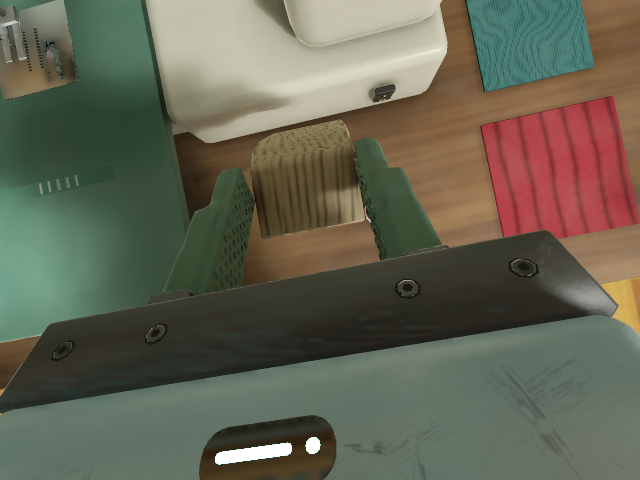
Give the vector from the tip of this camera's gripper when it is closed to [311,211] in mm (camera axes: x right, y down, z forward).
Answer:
(5, 17, 3)

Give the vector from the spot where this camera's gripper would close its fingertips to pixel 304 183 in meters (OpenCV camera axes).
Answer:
(0.001, 0.004, 0.003)

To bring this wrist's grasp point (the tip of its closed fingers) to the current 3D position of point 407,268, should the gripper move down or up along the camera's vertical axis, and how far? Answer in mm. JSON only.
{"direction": "down", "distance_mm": 36}

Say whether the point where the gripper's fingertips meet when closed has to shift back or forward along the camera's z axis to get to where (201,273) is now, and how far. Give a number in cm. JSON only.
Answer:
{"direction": "back", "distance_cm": 5.3}

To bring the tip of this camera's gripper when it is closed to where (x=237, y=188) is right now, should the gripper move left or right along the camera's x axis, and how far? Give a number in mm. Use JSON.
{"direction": "left", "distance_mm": 26}

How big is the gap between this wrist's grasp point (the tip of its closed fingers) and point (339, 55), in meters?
0.151

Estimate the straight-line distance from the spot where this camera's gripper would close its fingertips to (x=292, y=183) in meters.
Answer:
0.007

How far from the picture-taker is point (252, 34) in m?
0.255

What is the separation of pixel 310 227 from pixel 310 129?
69 millimetres

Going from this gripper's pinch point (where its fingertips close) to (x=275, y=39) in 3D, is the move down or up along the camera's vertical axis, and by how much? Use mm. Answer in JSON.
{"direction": "up", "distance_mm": 125}

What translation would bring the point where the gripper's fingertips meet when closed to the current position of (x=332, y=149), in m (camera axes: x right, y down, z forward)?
(0.014, -0.012, 0.003)

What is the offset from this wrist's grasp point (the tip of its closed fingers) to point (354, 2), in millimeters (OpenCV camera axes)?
(31, -120, 57)

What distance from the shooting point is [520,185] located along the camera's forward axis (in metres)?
0.306

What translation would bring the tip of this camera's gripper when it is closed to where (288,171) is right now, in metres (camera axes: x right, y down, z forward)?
(-0.006, -0.002, 0.004)

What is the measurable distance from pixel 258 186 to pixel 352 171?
45mm

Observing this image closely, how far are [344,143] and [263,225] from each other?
55 millimetres

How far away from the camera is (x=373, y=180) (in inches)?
4.48

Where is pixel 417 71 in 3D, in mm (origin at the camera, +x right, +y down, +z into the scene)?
(79, -136, 262)

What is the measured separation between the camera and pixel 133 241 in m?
0.265

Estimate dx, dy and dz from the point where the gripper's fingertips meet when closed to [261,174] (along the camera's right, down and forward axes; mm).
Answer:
(-19, 0, 5)
